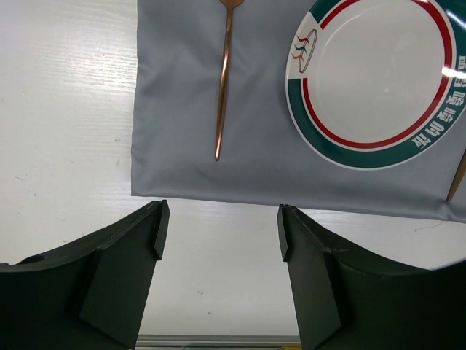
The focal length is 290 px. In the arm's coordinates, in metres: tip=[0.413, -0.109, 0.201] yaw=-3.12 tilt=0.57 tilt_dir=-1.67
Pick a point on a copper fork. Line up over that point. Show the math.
Copper fork: pixel (223, 79)
Spot straight below the gripper: (216, 142)
Error right in the image ≈ 0.008 m
Error up in the image ≈ 0.066 m
Image right, in the arm's axes = (cos(yaw), sin(yaw)) = (cos(-3.12), sin(-3.12)) = (-1.000, -0.022)
Image up, in the arm's axes = (-sin(yaw), cos(yaw)) = (0.022, -1.000)
Move = error right · image right + error up · image up = 0.008 · (-1.000, -0.022) + 0.066 · (0.022, -1.000) = (-0.007, -0.066) m
Goal = tip + move = (0.413, -0.109) + (-0.007, -0.066) = (0.406, -0.175) m
Distance to move = √((-0.007)² + (-0.066)²) = 0.066 m
Lined up already (within 0.02 m)? 0.066 ≥ 0.02, so no
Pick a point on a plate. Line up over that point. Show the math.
Plate: pixel (375, 73)
Spot straight below the gripper: (216, 142)
Error right in the image ≈ 0.169 m
Error up in the image ≈ 0.073 m
Image right, in the arm's axes = (cos(yaw), sin(yaw)) = (cos(-3.12), sin(-3.12)) = (-1.000, -0.022)
Image up, in the arm's axes = (-sin(yaw), cos(yaw)) = (0.022, -1.000)
Move = error right · image right + error up · image up = 0.169 · (-1.000, -0.022) + 0.073 · (0.022, -1.000) = (-0.167, -0.077) m
Goal = tip + move = (0.413, -0.109) + (-0.167, -0.077) = (0.246, -0.186) m
Distance to move = √((-0.167)² + (-0.077)²) = 0.184 m
Lined up already (within 0.02 m)? 0.184 ≥ 0.02, so no
